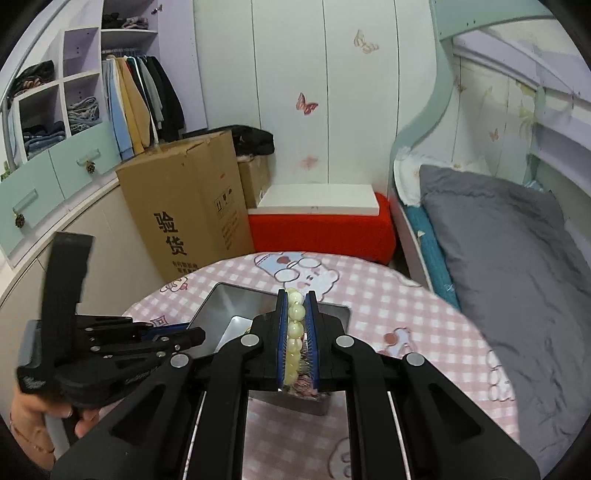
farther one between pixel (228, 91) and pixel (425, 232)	Pixel (228, 91)
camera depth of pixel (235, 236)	995 mm
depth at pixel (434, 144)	1073 mm
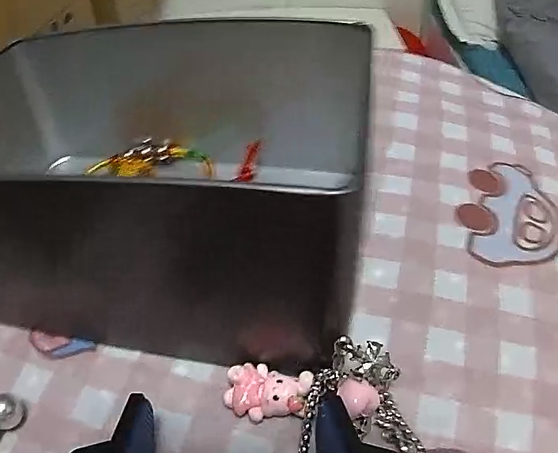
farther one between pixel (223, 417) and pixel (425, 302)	Pixel (425, 302)
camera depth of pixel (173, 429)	123 mm
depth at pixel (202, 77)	176 mm
